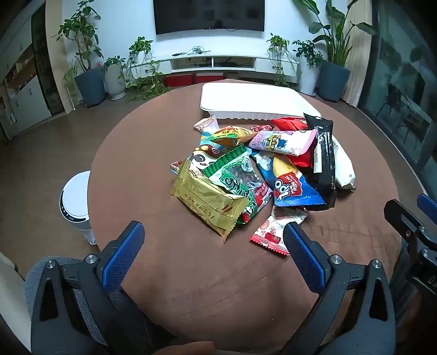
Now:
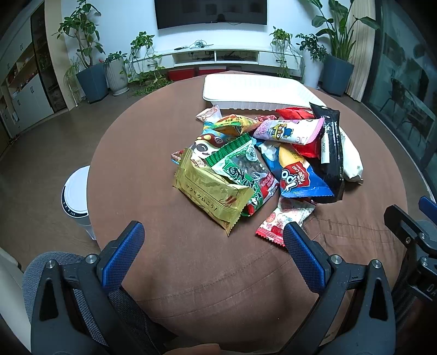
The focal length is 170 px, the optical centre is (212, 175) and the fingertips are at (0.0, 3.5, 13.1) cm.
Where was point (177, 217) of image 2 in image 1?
[175, 224]
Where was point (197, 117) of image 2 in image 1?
[194, 127]
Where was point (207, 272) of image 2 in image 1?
[203, 276]
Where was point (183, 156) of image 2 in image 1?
[182, 167]
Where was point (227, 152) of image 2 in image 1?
[223, 163]
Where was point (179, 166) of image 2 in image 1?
[178, 176]
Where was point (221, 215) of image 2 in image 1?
[217, 222]
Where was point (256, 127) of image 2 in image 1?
[252, 137]
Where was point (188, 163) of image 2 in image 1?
[186, 174]
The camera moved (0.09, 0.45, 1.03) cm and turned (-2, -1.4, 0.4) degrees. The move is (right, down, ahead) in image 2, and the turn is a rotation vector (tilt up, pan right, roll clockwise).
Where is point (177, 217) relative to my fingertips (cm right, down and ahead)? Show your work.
Match in image 1: (175, 224)
Lens distortion: small
With the camera's turn undone = (175, 224) rotated by (2, 1.4, -0.4) degrees = (180, 218)
Parallax in x = 180 - 177 = 3 px, too small to triangulate
Depth by eye ≈ 18.9 cm
Right of the camera ≈ -4.1 cm
Down from the camera ≈ 4.9 cm
From the fingertips = (right, down, depth) - fingertips = (-4.1, 4.9, 18.9) - (0.0, 3.5, 13.1) = (-4.1, 1.4, 5.8) cm
Between the fingers? no
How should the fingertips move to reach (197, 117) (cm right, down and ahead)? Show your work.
Match in image 1: (194, 127)
Lens distortion: small
With the camera's turn undone = (194, 127) rotated by (2, 1.4, -0.4) degrees = (198, 121)
Parallax in y = 121 - 117 = 4 px, too small to triangulate
Depth by eye ≈ 32.0 cm
Right of the camera ≈ -3.0 cm
Down from the camera ≈ -11.3 cm
From the fingertips = (right, down, depth) - fingertips = (-3.0, -11.3, 32.0) - (0.0, 3.5, 13.1) = (-3.0, -14.8, 18.9) cm
Between the fingers? no
